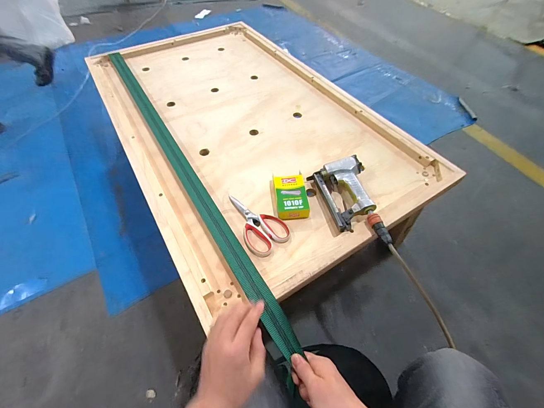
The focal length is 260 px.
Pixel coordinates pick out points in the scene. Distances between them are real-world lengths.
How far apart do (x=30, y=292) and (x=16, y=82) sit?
1371 mm

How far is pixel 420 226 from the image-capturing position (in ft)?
3.395

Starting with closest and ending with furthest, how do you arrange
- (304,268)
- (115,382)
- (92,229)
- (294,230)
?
(304,268) < (294,230) < (115,382) < (92,229)

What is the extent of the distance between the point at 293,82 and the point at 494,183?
0.951 m

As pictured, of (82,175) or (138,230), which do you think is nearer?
(138,230)

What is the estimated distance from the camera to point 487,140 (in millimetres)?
1318

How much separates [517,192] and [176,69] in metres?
1.525

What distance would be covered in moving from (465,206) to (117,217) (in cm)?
142.4

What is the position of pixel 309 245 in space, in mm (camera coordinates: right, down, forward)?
(82, 92, 576)

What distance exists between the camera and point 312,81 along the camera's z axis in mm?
971

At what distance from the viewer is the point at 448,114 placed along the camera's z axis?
1.449 meters

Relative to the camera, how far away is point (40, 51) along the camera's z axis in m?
1.513

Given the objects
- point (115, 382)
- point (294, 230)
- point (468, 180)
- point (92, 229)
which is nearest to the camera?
point (294, 230)

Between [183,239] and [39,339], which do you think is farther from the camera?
[39,339]

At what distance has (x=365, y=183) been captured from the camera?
0.693 m

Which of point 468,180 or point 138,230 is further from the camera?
point 468,180

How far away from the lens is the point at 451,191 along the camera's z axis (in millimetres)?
1090

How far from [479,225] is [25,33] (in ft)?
9.280

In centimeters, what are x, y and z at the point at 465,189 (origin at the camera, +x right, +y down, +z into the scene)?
(81.2, -6.2, 108.8)

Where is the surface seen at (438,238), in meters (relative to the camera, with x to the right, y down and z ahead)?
(0.663, 0.140, 1.033)

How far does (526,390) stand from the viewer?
2.418 feet

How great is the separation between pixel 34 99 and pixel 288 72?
1.572 meters

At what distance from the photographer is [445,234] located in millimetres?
1034
